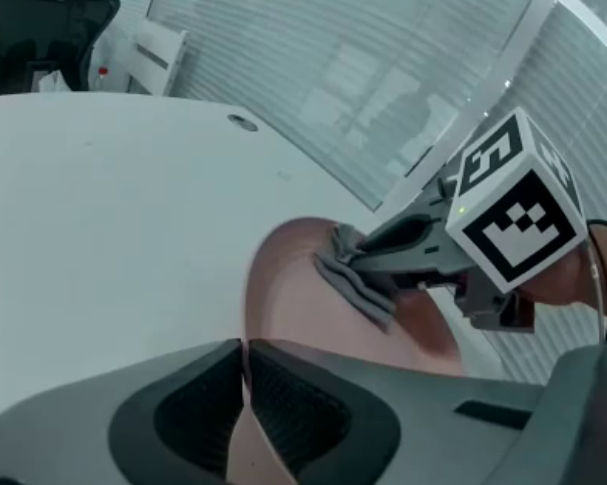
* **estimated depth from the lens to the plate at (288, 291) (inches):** 7.1
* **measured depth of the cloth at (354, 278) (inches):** 9.0
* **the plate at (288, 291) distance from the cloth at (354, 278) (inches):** 3.0
